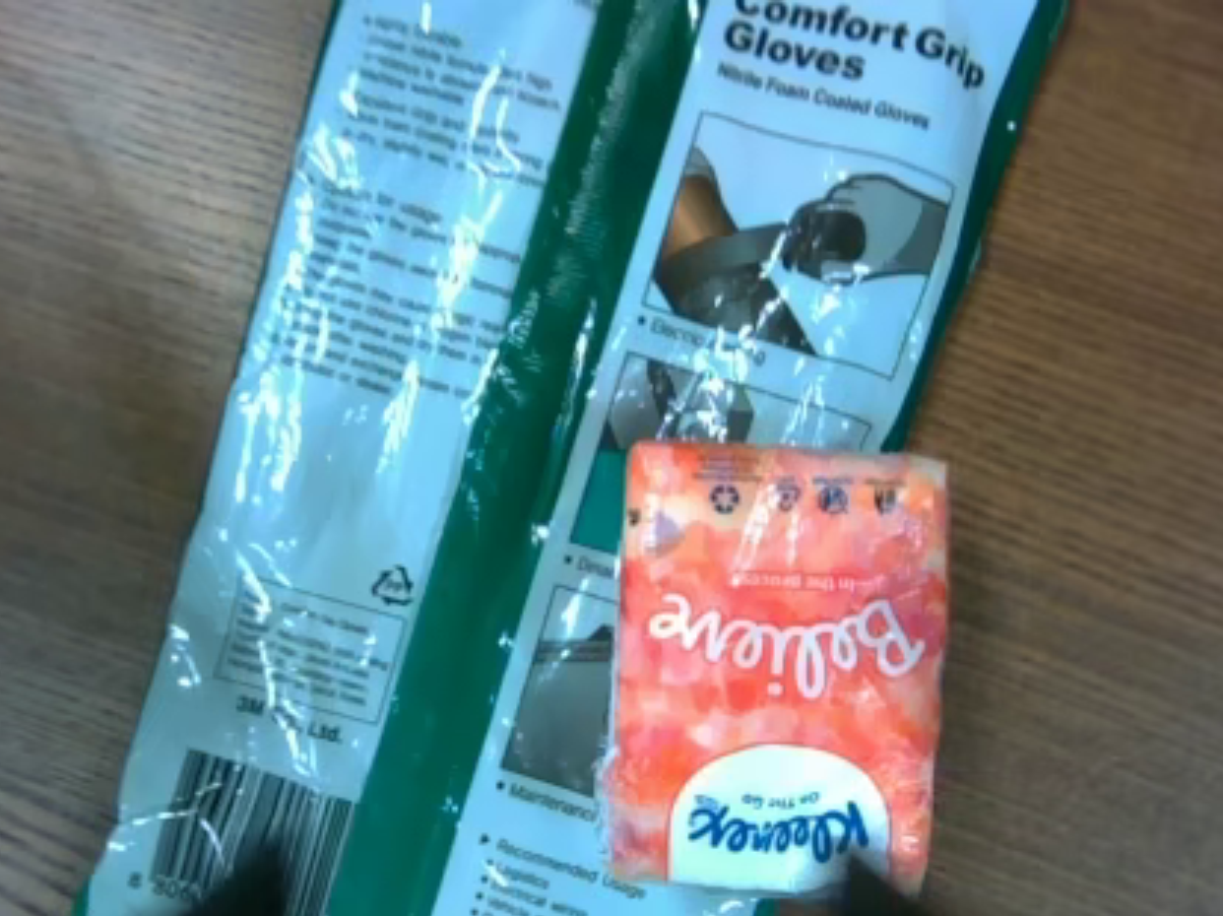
The physical width of the red packet comes out to 53 millimetres.
